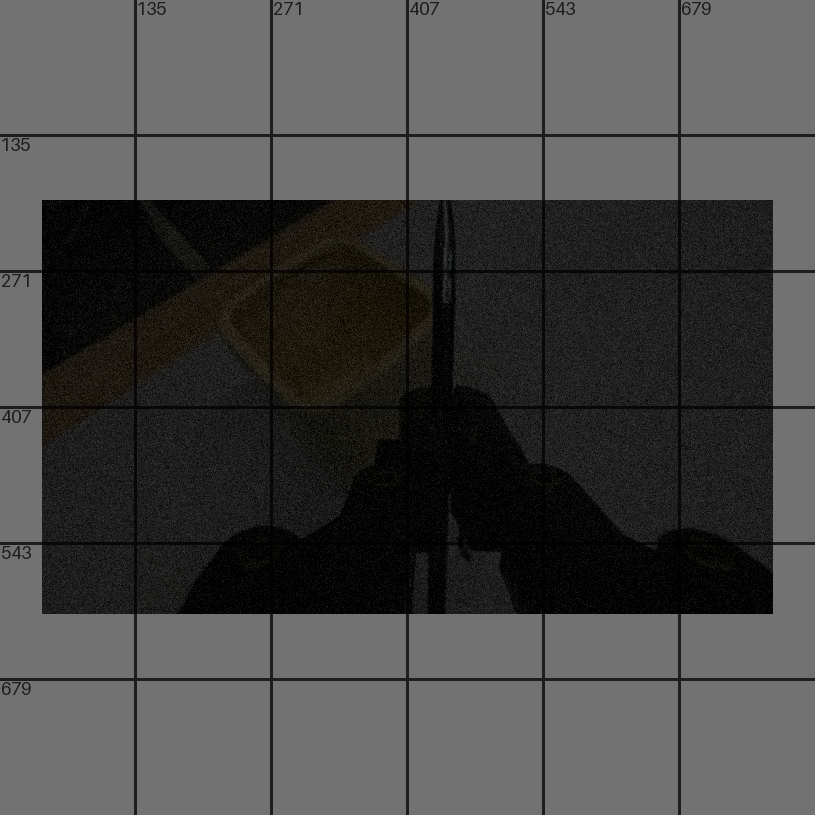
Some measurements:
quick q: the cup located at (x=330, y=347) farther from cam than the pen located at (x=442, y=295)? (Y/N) Y
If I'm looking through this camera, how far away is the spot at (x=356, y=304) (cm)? The depth at the spot at (x=356, y=304) is 22.1 centimetres.
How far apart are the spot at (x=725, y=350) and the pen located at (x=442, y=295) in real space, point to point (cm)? The estimated distance from the pen located at (x=442, y=295) to the spot at (x=725, y=350) is 28.4 centimetres.
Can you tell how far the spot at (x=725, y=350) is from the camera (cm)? The z-distance from the camera to the spot at (x=725, y=350) is 27.4 centimetres.
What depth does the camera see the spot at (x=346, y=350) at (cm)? The spot at (x=346, y=350) lies at roughly 25.1 centimetres from the camera.
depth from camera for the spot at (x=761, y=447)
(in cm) In camera coordinates, the spot at (x=761, y=447) has a depth of 23.9 centimetres.
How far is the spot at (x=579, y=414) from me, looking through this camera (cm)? From the viewpoint of this photo, the spot at (x=579, y=414) is 25.6 centimetres away.
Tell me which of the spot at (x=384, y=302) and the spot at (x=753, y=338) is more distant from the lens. From the camera's viewpoint, the farther of the spot at (x=384, y=302) and the spot at (x=753, y=338) is the spot at (x=753, y=338).
